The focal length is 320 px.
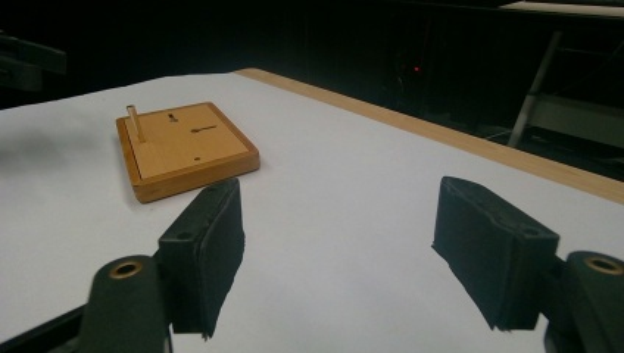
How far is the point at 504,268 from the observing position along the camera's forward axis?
70 millimetres

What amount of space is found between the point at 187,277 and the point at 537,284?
7.4cm

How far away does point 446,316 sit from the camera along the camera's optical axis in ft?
0.659

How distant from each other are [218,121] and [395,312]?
30.0cm

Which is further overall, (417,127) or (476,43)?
(476,43)

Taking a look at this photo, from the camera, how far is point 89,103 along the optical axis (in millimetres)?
470

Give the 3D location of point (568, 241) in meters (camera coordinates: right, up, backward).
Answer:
(0.210, -0.054, -0.259)

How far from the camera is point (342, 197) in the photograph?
11.76 inches

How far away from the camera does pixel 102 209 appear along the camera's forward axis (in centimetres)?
27.3

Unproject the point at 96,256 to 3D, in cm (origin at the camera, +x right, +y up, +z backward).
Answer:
(-15.6, -5.9, -23.1)

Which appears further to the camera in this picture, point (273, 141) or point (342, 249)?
point (273, 141)

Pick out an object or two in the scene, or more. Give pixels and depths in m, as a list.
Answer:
- board [184,147]: 0.341 m

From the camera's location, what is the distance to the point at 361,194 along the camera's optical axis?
0.998ft

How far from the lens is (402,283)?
222mm

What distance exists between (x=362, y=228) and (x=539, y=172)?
0.237 metres

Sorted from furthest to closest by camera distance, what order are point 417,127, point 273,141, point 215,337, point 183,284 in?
point 417,127
point 273,141
point 215,337
point 183,284

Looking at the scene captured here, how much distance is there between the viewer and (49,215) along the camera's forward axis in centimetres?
26.5

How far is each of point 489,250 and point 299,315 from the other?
0.494ft
